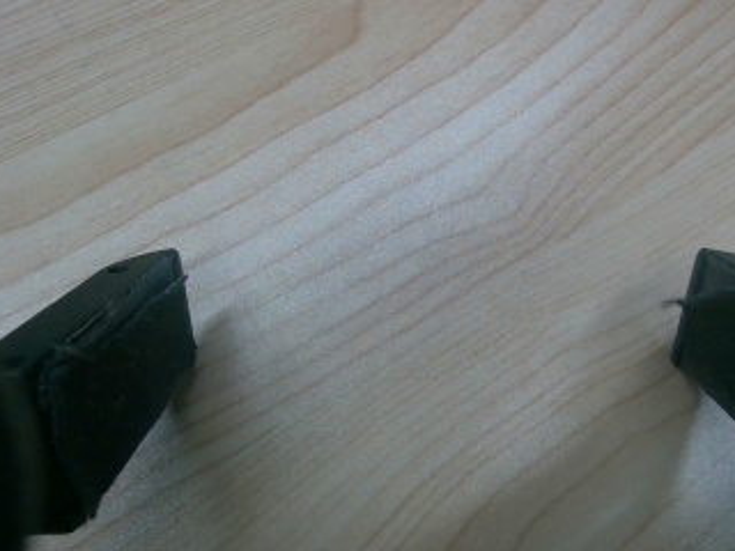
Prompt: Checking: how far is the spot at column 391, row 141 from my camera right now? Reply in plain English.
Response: Seen from the camera, the spot at column 391, row 141 lies at a depth of 0.117 meters.

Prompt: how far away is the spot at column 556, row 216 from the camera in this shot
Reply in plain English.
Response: The range from the camera to the spot at column 556, row 216 is 0.108 meters.

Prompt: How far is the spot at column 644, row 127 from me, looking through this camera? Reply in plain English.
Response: Seen from the camera, the spot at column 644, row 127 lies at a depth of 0.116 meters.

